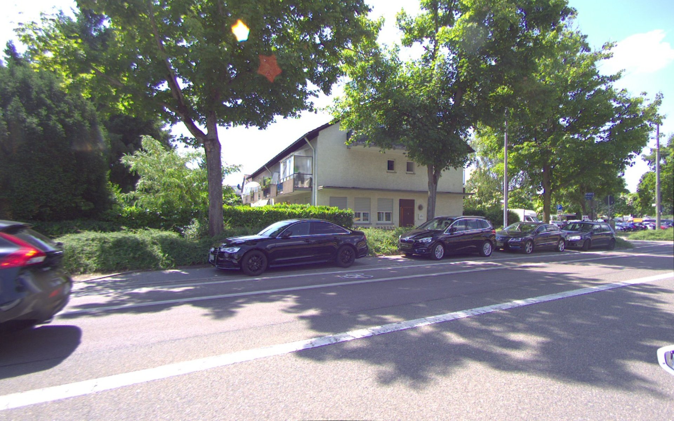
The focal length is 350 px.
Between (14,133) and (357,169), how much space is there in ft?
56.7

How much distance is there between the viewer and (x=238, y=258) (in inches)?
356

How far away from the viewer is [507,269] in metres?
9.54

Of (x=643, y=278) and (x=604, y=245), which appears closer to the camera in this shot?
(x=643, y=278)

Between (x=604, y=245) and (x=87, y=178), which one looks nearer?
(x=87, y=178)

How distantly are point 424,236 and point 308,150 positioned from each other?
524 inches

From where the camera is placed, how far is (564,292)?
6.55 meters

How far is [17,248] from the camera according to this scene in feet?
11.3

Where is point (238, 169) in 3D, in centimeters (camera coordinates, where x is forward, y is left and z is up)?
(1583, 463, 192)

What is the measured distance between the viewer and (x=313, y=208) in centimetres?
1770

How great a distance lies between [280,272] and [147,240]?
4.48 m

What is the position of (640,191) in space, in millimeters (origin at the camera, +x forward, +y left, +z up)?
(40779, -35441, 2454)

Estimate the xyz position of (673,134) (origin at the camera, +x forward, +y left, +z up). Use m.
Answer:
(32.14, -31.01, 6.99)

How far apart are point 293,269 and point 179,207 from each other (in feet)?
23.7

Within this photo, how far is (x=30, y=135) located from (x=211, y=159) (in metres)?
5.75

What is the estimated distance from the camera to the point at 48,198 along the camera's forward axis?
12017 mm

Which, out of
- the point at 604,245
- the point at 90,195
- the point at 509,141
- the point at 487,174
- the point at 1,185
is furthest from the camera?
the point at 487,174

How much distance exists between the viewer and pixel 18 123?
10.9 metres

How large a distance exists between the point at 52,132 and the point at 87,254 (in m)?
10.9

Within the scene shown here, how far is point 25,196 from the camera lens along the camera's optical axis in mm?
11638

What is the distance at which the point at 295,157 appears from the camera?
1066 inches

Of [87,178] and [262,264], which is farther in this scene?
[87,178]

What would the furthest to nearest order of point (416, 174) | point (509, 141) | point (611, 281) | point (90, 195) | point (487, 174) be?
point (487, 174) → point (416, 174) → point (509, 141) → point (90, 195) → point (611, 281)
